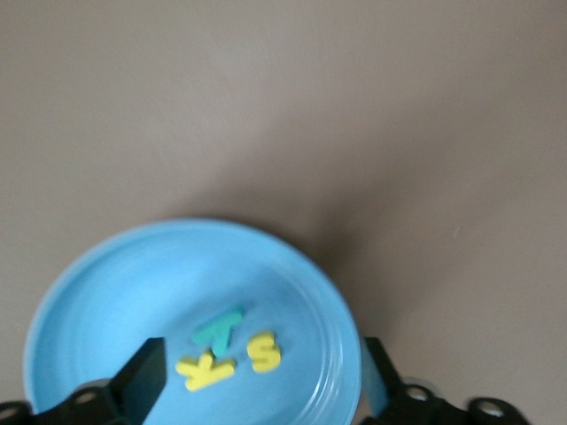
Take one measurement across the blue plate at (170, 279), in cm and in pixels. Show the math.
Physical size: about 18.3 cm
Edge pixels: (33, 322), (353, 322)
Apparent size = 353 - 33 = 320 px
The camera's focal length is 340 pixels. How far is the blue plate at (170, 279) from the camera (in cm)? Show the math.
Distance from the camera = focal length * physical size / apparent size = 340 * 18.3 / 320 = 19.4 cm
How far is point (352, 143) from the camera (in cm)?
21.1
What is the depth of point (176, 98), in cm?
20.1
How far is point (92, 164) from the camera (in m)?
0.20
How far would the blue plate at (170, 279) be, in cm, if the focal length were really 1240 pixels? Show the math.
Distance from the camera = focal length * physical size / apparent size = 1240 * 18.3 / 320 = 70.9 cm
